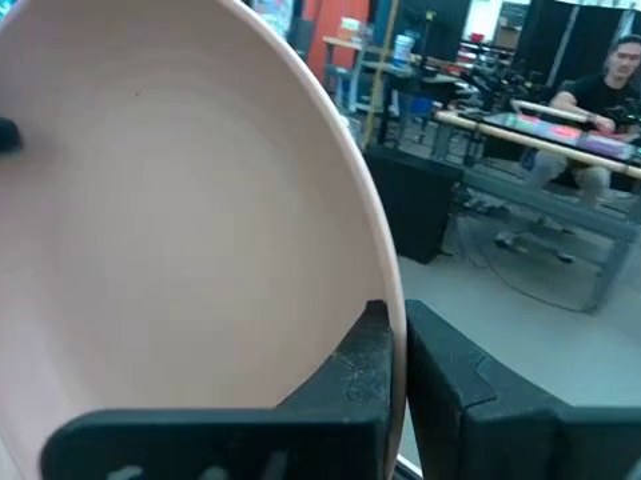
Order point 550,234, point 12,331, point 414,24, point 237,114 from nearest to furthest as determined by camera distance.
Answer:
point 237,114 < point 12,331 < point 414,24 < point 550,234

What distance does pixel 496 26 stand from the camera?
4.084 m

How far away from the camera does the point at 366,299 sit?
0.110 metres

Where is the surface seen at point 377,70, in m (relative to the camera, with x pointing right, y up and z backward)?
(0.397, 1.177, -2.975)

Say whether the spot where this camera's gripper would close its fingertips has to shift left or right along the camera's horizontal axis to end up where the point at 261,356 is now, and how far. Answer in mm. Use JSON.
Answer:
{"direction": "left", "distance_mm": 38}

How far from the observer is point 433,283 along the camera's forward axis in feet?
8.087

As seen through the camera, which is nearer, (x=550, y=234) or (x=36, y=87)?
(x=36, y=87)

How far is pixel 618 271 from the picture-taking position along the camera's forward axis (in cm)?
233.3

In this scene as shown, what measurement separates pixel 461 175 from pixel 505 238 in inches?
29.49

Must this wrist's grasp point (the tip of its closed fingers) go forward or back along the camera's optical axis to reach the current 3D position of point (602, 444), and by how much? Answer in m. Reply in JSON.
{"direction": "back", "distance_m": 0.074}

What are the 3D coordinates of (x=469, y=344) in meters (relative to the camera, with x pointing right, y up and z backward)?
(0.027, -0.019, -0.077)

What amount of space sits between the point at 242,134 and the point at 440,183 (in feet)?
7.761

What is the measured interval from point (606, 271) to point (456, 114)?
1.290 meters

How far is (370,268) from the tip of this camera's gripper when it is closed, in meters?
0.014

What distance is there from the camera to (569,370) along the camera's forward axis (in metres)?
1.943

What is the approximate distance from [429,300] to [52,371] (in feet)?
7.420

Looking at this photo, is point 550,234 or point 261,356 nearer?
point 261,356

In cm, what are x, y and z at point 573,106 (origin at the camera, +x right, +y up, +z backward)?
(167.0, 88.7, -271.7)

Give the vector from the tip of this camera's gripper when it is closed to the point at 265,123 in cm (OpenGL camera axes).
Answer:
(-3.4, 5.1, -1.1)

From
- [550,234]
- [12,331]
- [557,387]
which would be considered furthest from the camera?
[550,234]

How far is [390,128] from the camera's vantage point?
364.5cm

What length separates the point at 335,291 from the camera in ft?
0.382

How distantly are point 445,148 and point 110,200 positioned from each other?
109.04 inches

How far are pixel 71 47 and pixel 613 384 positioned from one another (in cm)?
238.5

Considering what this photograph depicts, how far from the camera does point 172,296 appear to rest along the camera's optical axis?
0.483 ft

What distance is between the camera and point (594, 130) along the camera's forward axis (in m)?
2.424

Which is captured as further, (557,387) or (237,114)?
(557,387)
